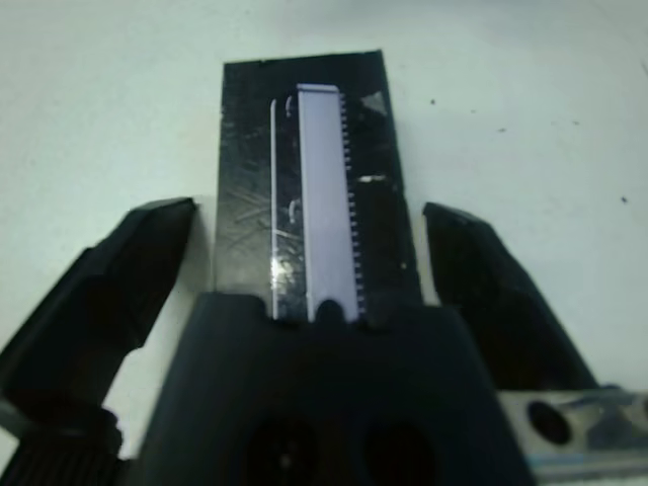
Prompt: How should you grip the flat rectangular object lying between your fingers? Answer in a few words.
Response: Gently, by its two long sides.

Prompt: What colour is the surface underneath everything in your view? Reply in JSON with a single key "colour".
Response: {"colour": "white"}

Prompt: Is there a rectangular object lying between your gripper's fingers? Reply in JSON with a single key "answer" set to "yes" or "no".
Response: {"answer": "yes"}

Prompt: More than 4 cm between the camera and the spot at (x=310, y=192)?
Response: yep

